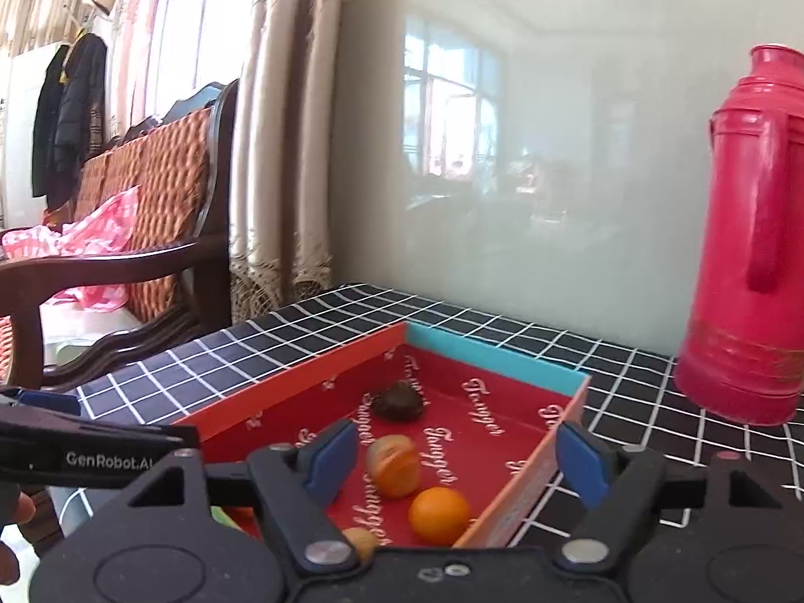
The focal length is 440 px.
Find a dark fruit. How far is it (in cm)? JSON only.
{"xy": [400, 401], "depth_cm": 32.2}
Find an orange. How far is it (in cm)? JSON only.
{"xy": [440, 515], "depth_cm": 20.4}
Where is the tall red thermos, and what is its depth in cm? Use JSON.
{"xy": [762, 243], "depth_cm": 27.4}
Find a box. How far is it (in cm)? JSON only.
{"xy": [469, 350], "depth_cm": 34.7}
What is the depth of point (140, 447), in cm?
12.8
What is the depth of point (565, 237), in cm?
54.1
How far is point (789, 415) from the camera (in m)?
0.331
